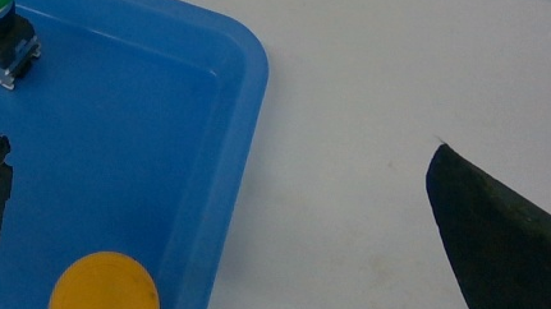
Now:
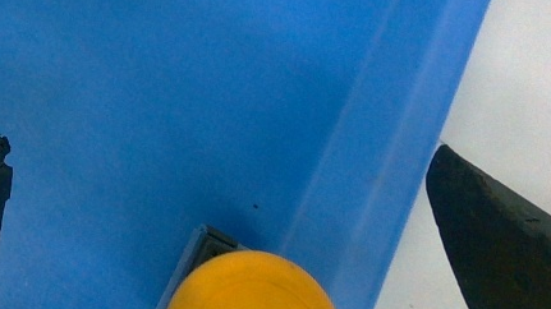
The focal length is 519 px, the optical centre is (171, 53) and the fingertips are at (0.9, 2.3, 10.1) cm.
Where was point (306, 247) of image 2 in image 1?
[166, 277]
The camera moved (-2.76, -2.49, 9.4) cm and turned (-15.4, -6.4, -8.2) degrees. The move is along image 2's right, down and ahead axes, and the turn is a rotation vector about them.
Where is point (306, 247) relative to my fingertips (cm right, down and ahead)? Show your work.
In image 1: (166, 277)
Lens distortion: small
Without the rotation = (166, 277) rotated by (15.4, 6.4, 8.2) degrees = (202, 127)
Parallax in y = 127 - 247 = -120 px
Pixels from centre = 127 - 53 = 74 px
Depth = (focal length * move down - pixels from centre * move ahead) / parallax = (519 * (-2.49) - 74 * 9.4) / (-120) = (-1292.31 - 695.6) / (-120) = -1987.91 / (-120) = 16.6 cm
Right of the camera = (x - centre x) * depth / focal length = (306 - 171) * 16.6 / 519 = 4.3 cm
Down from the camera = (y - centre y) * depth / focal length = (247 - 53) * 16.6 / 519 = 6.2 cm
From the fingertips = (right, down, depth) - fingertips = (4.3, 6.2, 16.6) - (0.9, 2.3, 10.1) = (3.4, 3.9, 6.5) cm
Would the fingertips close on that exact spot? no
